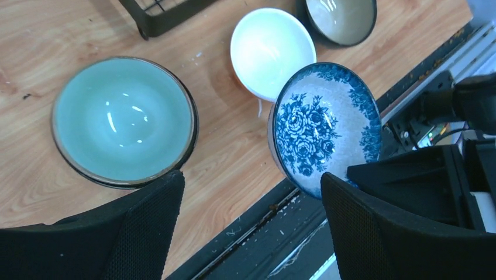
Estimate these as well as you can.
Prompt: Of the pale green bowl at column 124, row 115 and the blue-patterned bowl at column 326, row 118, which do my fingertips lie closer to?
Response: the blue-patterned bowl

